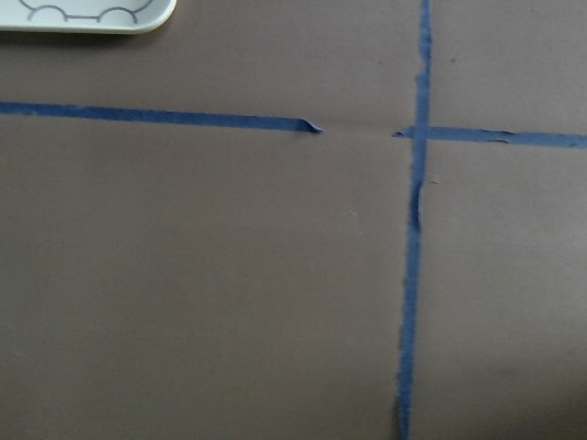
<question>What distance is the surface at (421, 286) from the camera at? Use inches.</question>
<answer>14.7 inches</answer>
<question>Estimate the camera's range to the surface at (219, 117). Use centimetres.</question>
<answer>38.1 centimetres</answer>
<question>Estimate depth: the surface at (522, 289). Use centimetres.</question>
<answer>37.3 centimetres</answer>
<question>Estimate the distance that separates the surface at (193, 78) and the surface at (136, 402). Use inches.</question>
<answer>9.6 inches</answer>
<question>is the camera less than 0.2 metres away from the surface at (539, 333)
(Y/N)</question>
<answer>N</answer>
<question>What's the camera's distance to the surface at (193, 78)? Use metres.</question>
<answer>0.383 metres</answer>
